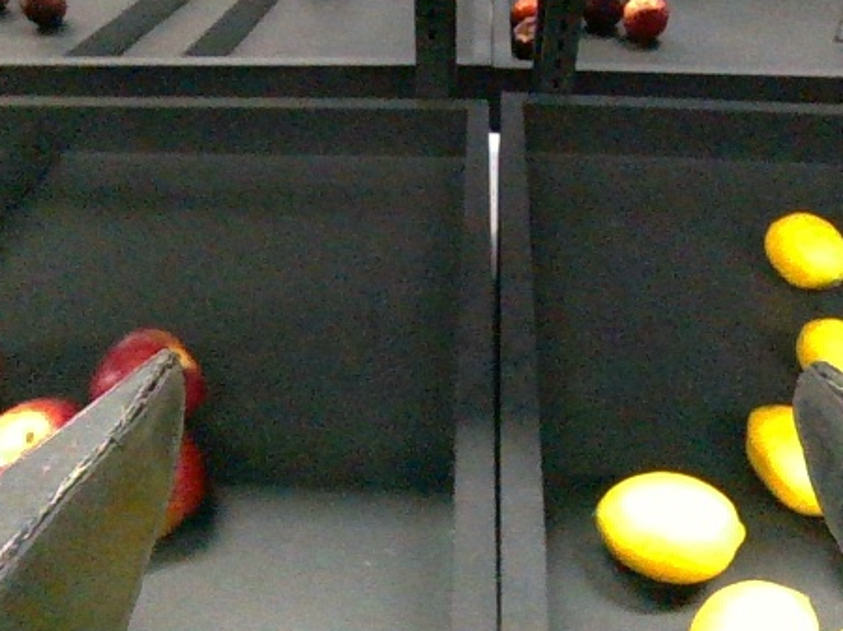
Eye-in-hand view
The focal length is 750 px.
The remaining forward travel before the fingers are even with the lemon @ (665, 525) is 22.1 centimeters.
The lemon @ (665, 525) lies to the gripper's right.
